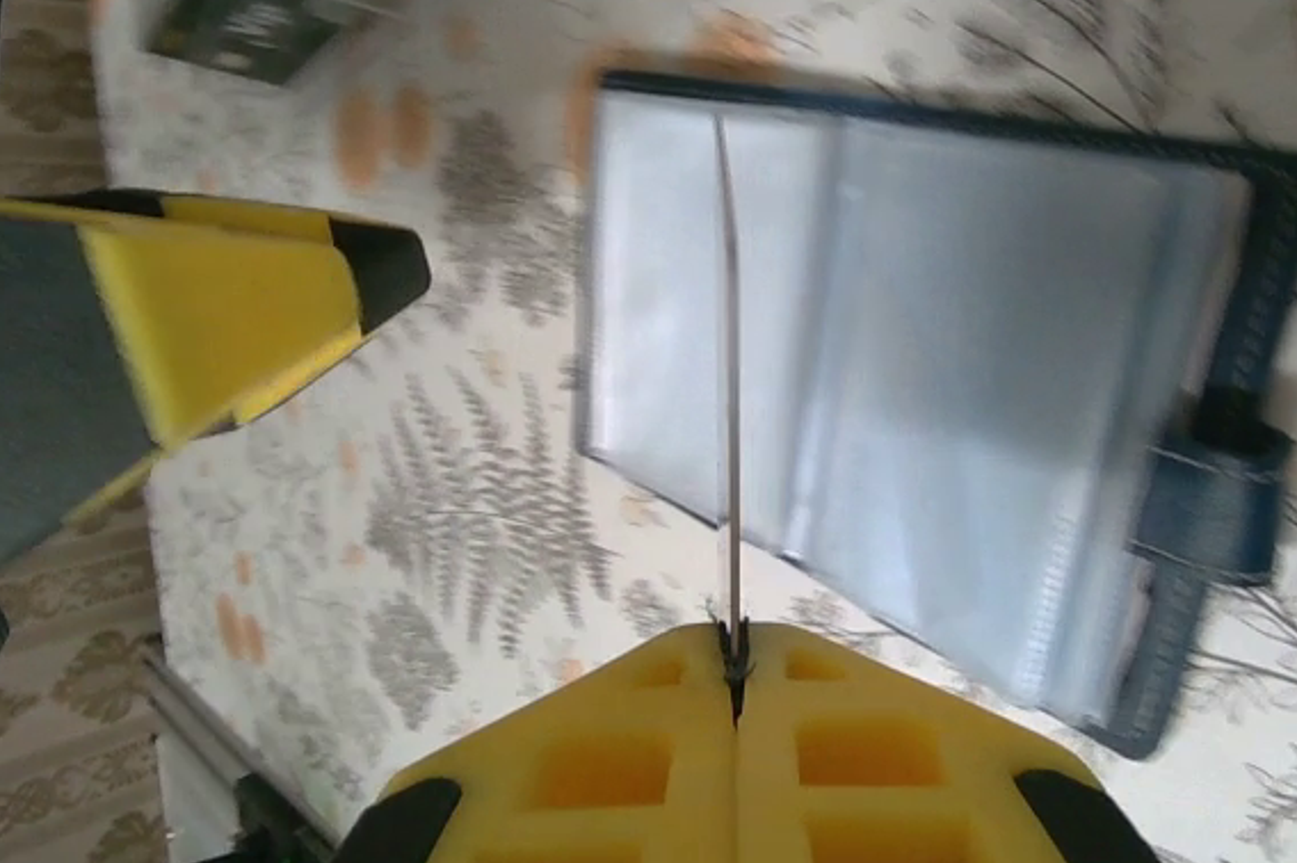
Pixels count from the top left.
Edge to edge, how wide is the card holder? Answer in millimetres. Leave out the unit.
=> 101
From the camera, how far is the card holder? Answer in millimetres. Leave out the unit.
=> 158
